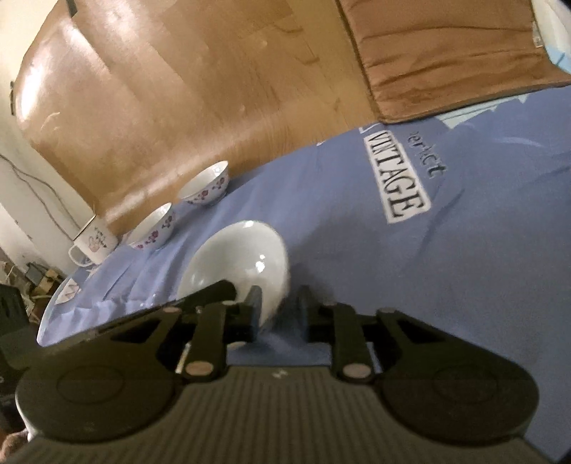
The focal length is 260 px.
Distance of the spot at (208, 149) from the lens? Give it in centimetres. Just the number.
46.4
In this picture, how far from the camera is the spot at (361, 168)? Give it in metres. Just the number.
0.251
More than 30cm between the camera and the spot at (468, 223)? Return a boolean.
False
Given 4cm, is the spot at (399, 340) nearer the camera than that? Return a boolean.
False
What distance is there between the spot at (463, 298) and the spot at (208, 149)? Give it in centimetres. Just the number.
45.6
